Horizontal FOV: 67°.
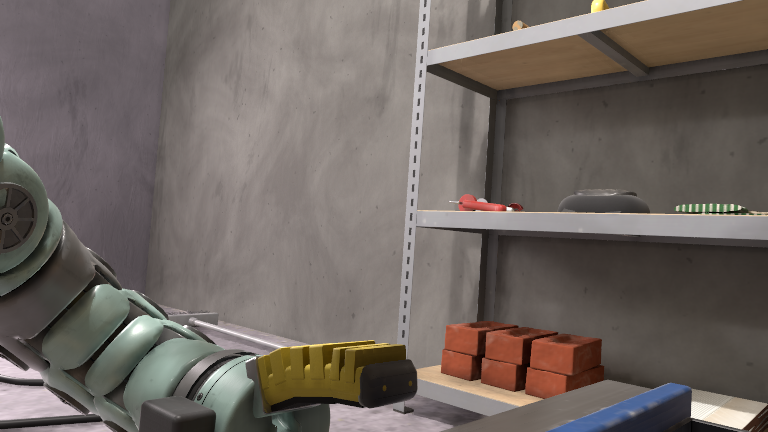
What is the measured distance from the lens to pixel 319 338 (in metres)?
2.32

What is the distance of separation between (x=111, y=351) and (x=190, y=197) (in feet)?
9.59

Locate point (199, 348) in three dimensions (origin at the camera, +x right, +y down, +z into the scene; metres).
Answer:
(-0.110, 0.079, 0.343)

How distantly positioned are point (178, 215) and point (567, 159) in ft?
7.48

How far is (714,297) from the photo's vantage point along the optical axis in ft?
4.50

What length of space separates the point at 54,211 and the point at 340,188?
1.98 metres

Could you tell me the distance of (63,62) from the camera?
10.060ft

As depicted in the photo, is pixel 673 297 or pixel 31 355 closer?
pixel 31 355

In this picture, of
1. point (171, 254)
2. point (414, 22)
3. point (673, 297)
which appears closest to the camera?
point (673, 297)

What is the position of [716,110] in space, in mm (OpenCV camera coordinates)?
(807, -256, 1402)

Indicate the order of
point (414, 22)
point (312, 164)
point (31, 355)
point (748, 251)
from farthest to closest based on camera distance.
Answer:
point (312, 164)
point (414, 22)
point (748, 251)
point (31, 355)

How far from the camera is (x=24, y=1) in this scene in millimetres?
2930

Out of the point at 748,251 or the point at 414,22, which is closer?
the point at 748,251

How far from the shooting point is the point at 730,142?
4.512 ft

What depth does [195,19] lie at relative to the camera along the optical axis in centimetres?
325.4

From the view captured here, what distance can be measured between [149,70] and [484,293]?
2.58m

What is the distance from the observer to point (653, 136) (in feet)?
4.91

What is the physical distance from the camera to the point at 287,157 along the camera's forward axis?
2.56m

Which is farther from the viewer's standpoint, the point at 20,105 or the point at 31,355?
the point at 20,105

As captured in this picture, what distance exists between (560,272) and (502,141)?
1.461 ft

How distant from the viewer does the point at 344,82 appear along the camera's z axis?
234.3 cm

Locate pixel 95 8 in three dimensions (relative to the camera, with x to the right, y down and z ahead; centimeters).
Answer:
(-158.8, -114.2, 317.9)

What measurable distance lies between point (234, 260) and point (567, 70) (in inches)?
71.75
